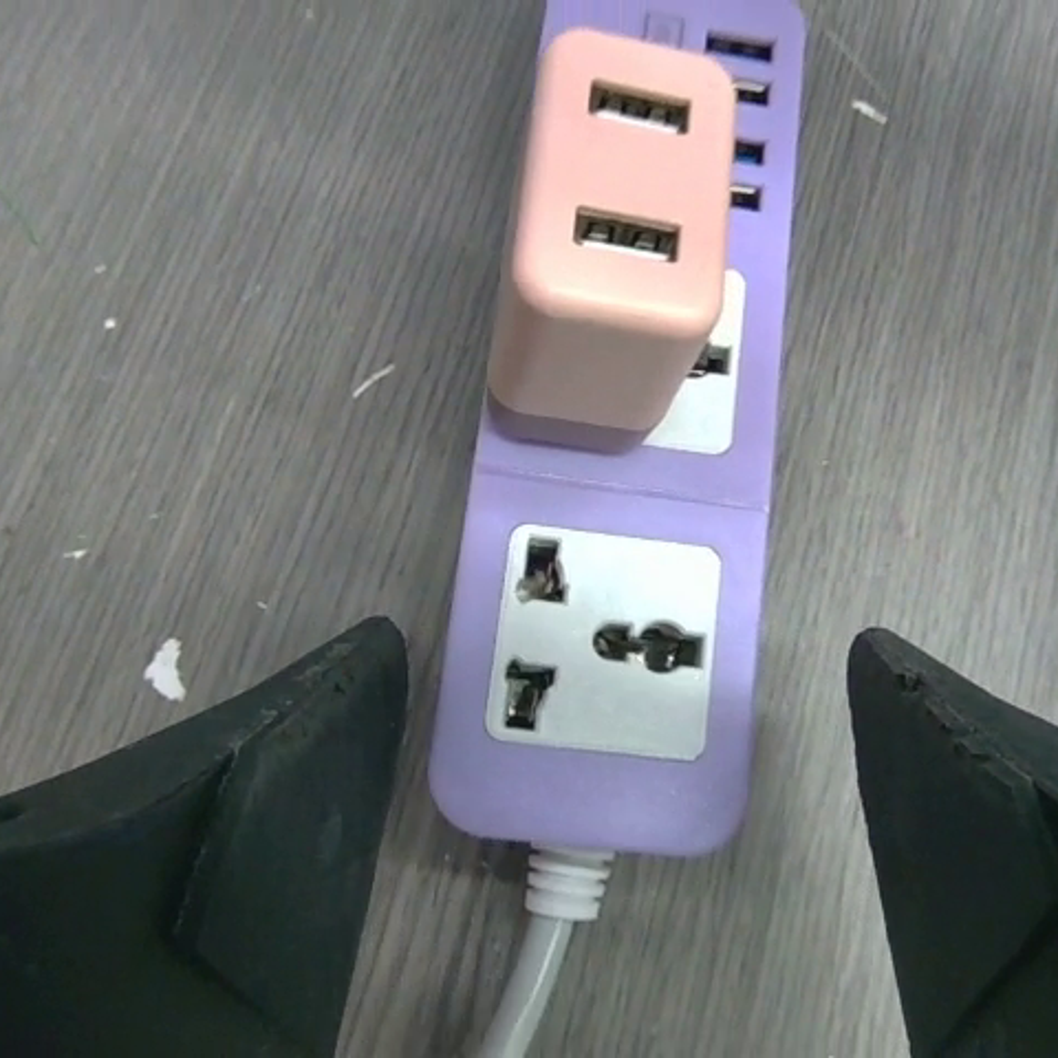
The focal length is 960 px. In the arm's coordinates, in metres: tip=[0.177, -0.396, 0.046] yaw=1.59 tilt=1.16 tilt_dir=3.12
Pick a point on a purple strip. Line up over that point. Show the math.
Purple strip: pixel (589, 799)
Where the gripper would land: (625, 649)
Offset right in the picture ≈ -0.005 m
Offset up in the picture ≈ -0.023 m
Picture right, in the arm's axes = (cos(yaw), sin(yaw)) = (cos(1.59), sin(1.59)) = (-0.019, 1.000)
Picture up, in the arm's axes = (-sin(yaw), cos(yaw)) = (-1.000, -0.019)
Move = offset right × picture right + offset up × picture up = -0.005 × (-0.019, 1.000) + (-0.023) × (-1.000, -0.019) = (0.023, -0.005) m
New position = tip + move = (0.177, -0.396) + (0.023, -0.005) = (0.200, -0.401) m
Distance to move = √(0.023² + (-0.005)²) = 0.024 m
Already lined up (within 0.02 m)? 0.024 ≥ 0.02, so no
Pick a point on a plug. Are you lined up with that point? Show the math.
Plug: pixel (611, 232)
Where the gripper would land: (625, 649)
Offset right in the picture ≈ -0.006 m
Offset up in the picture ≈ 0.043 m
Picture right, in the arm's axes = (cos(yaw), sin(yaw)) = (cos(1.59), sin(1.59)) = (-0.019, 1.000)
Picture up, in the arm's axes = (-sin(yaw), cos(yaw)) = (-1.000, -0.019)
Move = offset right × picture right + offset up × picture up = -0.006 × (-0.019, 1.000) + 0.043 × (-1.000, -0.019) = (-0.043, -0.007) m
New position = tip + move = (0.177, -0.396) + (-0.043, -0.007) = (0.134, -0.403) m
Distance to move = √((-0.043)² + (-0.007)²) = 0.044 m
Lined up (within 0.02 m)? 0.044 ≥ 0.02, so no
